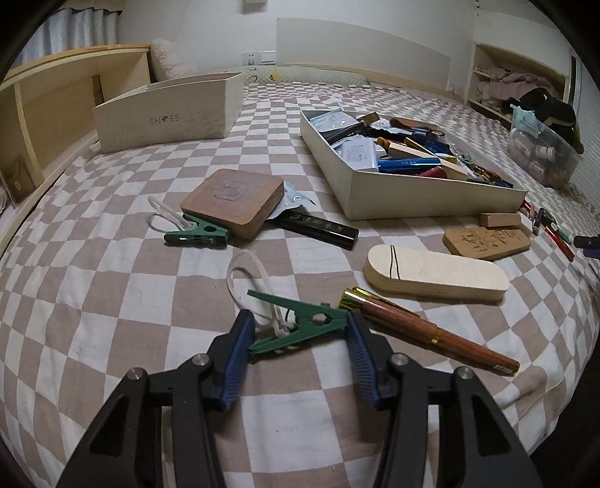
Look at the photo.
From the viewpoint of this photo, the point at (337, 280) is 147mm away.
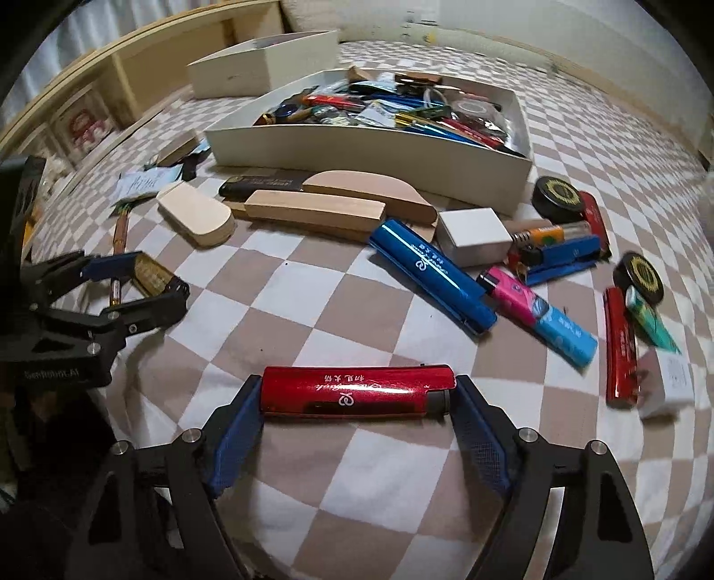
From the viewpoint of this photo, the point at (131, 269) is 158mm away.
